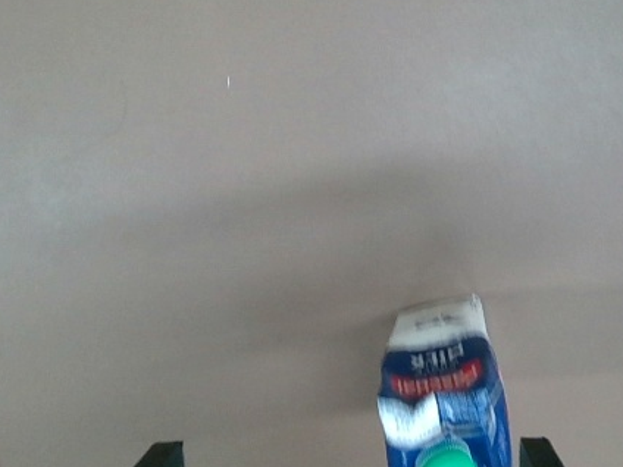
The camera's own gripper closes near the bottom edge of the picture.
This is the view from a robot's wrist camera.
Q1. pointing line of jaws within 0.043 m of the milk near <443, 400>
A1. No

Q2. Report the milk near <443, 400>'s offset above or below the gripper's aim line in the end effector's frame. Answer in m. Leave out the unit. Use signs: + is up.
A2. -0.048

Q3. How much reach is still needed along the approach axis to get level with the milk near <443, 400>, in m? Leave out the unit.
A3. 0.152

